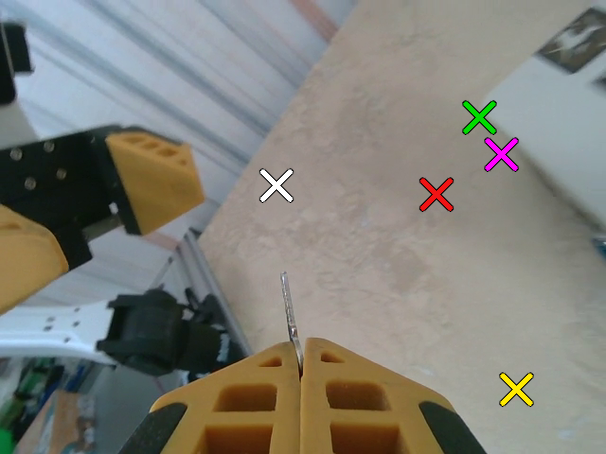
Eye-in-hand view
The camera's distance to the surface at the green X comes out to 36.4 cm.
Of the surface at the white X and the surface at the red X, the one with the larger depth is the surface at the white X.
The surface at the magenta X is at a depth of 33.2 cm.
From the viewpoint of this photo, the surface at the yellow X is 25.3 cm away.
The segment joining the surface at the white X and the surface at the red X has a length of 28.5 cm.
